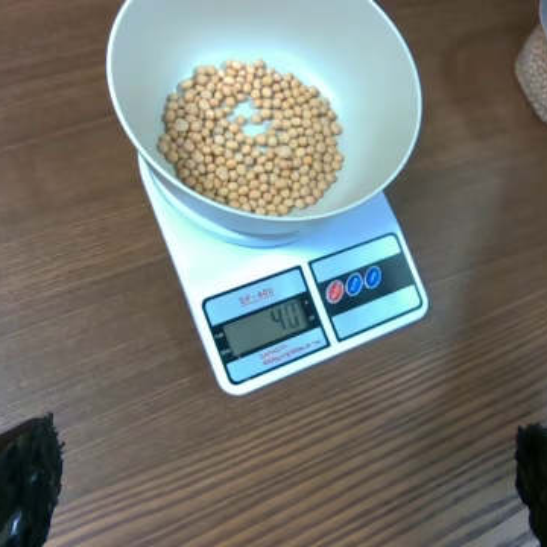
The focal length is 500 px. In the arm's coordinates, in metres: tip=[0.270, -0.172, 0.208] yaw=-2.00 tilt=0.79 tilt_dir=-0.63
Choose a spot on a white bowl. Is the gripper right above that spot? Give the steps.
White bowl: pixel (331, 40)
Where the gripper would land: (229, 436)
Gap right in the picture ≈ 0.048 m
Gap up in the picture ≈ 0.242 m
Picture right, in the arm's axes = (cos(yaw), sin(yaw)) = (cos(-2.00), sin(-2.00)) = (-0.416, -0.909)
Picture up, in the arm's axes = (-sin(yaw), cos(yaw)) = (0.909, -0.416)
Move = gap right × picture right + gap up × picture up = 0.048 × (-0.416, -0.909) + 0.242 × (0.909, -0.416) = (0.200, -0.144) m
Goal = tip + move = (0.270, -0.172) + (0.200, -0.144) = (0.470, -0.316) m
Length of the move = √(0.200² + (-0.144)²) = 0.246 m
Lined up (within 0.02 m)? 0.246 ≥ 0.02, so no
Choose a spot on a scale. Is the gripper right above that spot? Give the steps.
Scale: pixel (297, 295)
Where the gripper would land: (229, 436)
Gap right in the picture ≈ 0.037 m
Gap up in the picture ≈ 0.086 m
Picture right, in the arm's axes = (cos(yaw), sin(yaw)) = (cos(-2.00), sin(-2.00)) = (-0.416, -0.909)
Picture up, in the arm's axes = (-sin(yaw), cos(yaw)) = (0.909, -0.416)
Move = gap right × picture right + gap up × picture up = 0.037 × (-0.416, -0.909) + 0.086 × (0.909, -0.416) = (0.063, -0.069) m
Goal = tip + move = (0.270, -0.172) + (0.063, -0.069) = (0.333, -0.241) m
Length of the move = √(0.063² + (-0.069)²) = 0.093 m
Lined up (within 0.02 m)? 0.093 ≥ 0.02, so no
